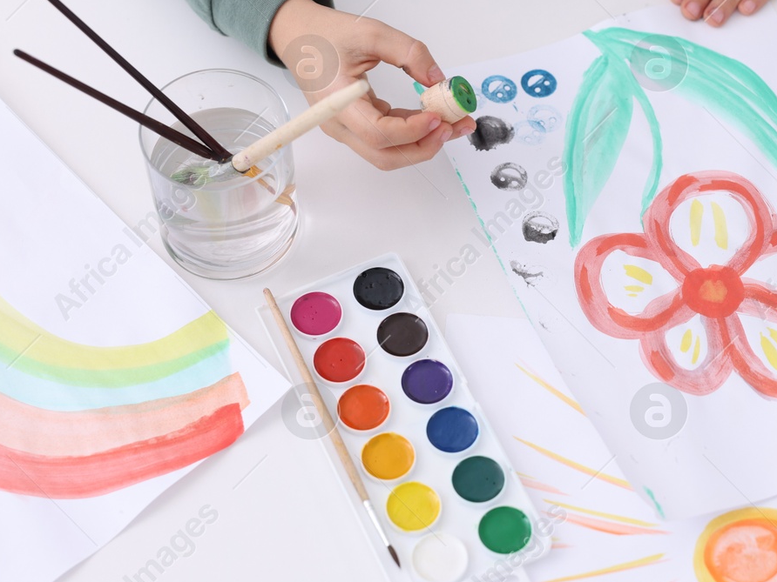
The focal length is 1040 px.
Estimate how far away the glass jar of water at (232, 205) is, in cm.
75.2
